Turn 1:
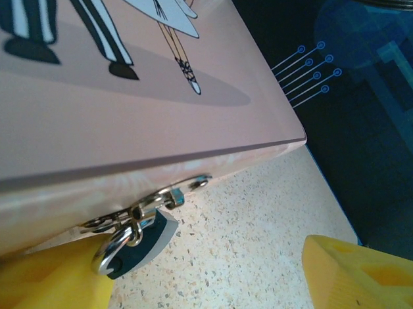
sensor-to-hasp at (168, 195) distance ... 8 centimetres
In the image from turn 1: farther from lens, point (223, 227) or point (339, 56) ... Point (339, 56)
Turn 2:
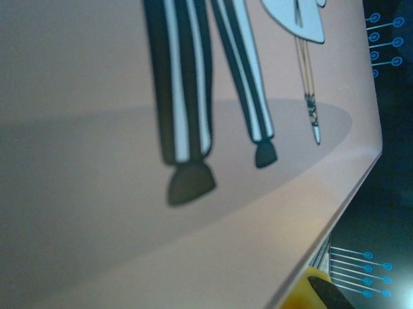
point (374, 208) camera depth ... 58 centimetres
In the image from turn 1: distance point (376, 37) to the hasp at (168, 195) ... 63 centimetres
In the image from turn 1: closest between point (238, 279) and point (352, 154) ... Point (238, 279)
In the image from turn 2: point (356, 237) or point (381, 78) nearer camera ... Point (381, 78)
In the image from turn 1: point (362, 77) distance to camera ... 55 centimetres
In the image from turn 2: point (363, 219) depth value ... 59 centimetres
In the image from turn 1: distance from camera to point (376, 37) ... 53 centimetres
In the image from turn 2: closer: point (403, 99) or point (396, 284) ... Point (403, 99)
